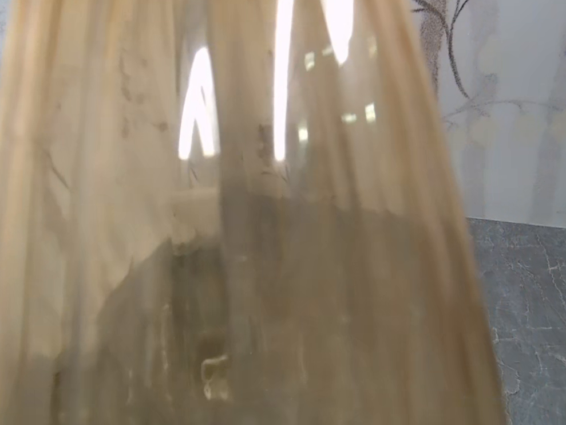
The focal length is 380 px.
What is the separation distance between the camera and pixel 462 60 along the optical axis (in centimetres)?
56.8

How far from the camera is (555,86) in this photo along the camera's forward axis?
542mm

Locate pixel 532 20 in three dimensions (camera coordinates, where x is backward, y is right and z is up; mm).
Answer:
(-521, 311, 224)

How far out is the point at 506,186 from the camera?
0.619 m

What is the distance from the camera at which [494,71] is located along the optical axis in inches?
22.04

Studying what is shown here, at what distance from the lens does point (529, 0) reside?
51.4 centimetres

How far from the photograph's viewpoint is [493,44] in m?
0.547

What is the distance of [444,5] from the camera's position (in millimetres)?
549

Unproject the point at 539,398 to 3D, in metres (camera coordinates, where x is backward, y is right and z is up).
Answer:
(-0.364, 0.234, -0.161)

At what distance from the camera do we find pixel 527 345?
1.350ft

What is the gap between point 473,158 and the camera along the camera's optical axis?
0.620 meters

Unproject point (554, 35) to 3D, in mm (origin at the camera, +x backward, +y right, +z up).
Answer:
(-519, 337, 206)
